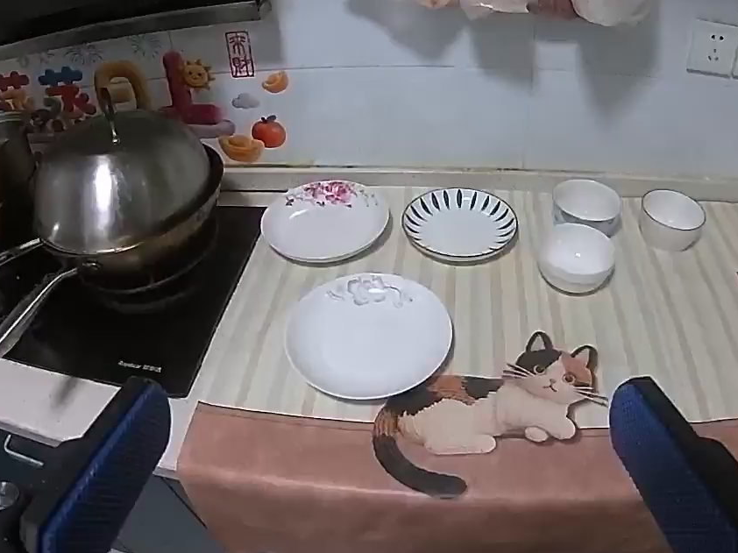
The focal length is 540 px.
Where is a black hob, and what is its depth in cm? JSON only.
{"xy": [174, 322], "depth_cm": 69.6}
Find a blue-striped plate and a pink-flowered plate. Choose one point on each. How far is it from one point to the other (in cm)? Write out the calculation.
Blue-striped plate: pixel (459, 225), depth ≈ 85.2 cm
Pink-flowered plate: pixel (325, 221), depth ≈ 87.3 cm
Difference across the image ≈ 21.6 cm
Depth difference = 87.3 - 85.2 = 2.1 cm
Total distance = √(difference across the image² + depth difference²) = √(21.6² + 2.1²) = 21.7 cm
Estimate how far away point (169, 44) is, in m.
0.80
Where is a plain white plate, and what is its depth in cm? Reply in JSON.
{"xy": [369, 348], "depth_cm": 66.2}
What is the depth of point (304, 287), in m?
0.75
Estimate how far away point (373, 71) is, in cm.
81.6
